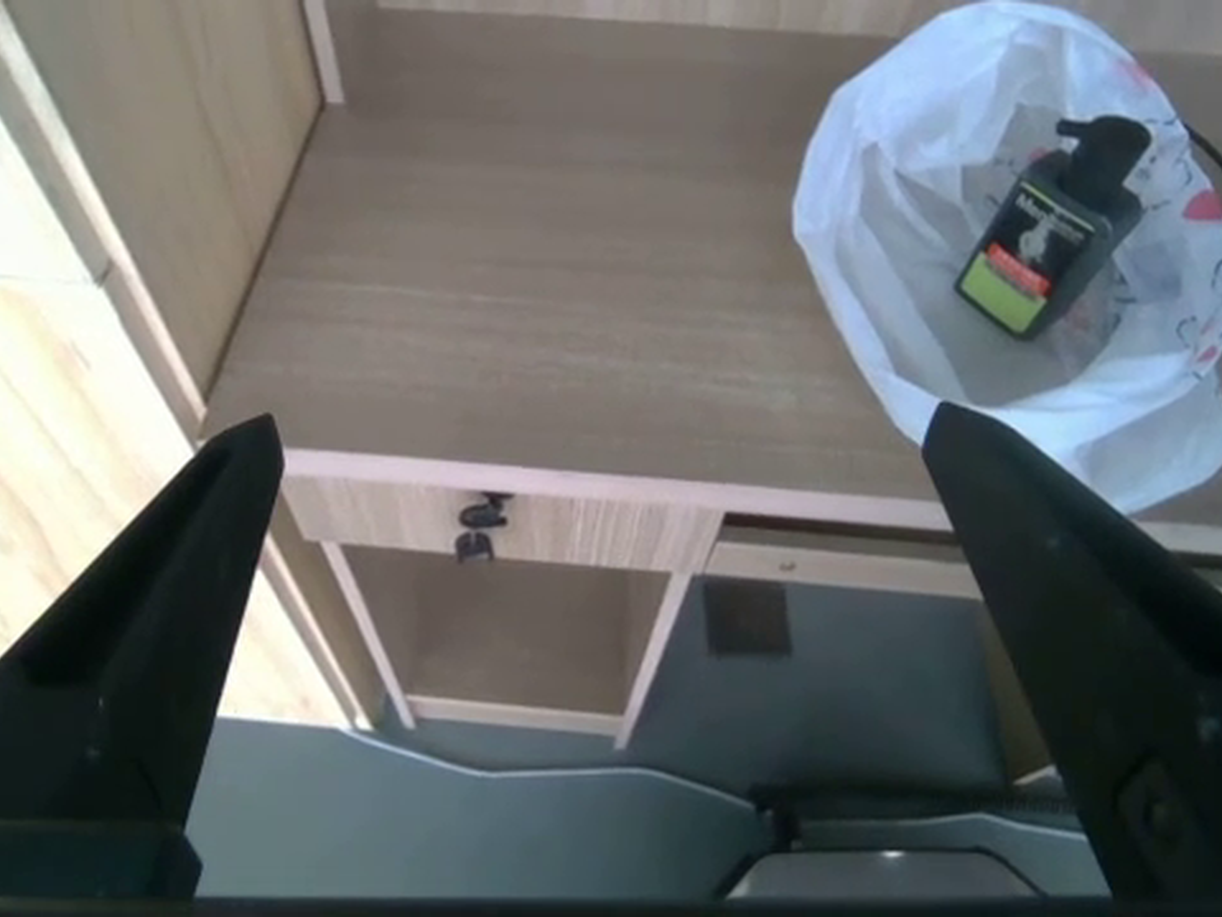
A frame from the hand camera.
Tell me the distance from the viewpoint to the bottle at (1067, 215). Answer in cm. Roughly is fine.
Around 44 cm.
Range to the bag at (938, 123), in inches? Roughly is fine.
The camera is 22 in from the bag at (938, 123).
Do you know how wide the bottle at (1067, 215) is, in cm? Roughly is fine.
Best guess: 6 cm.
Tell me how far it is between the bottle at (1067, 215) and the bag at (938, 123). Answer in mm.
Looks like 145 mm.
